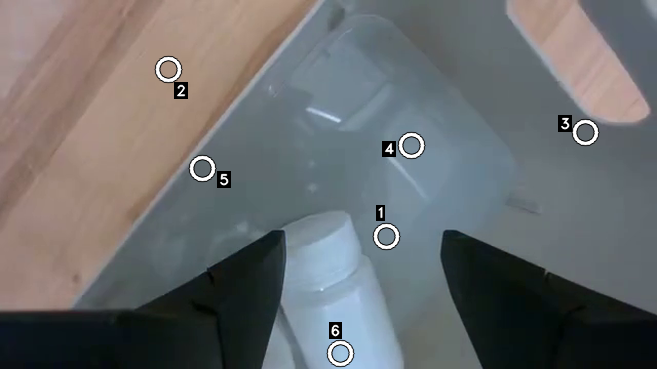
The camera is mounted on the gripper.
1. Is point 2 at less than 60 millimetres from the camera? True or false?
False.
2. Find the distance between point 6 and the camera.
118 millimetres.
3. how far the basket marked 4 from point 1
44 millimetres.
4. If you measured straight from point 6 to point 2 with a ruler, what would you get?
125 millimetres.
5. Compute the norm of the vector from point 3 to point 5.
143 millimetres.
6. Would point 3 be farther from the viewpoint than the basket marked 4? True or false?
False.
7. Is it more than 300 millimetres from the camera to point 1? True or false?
False.
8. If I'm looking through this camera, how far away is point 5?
134 millimetres.
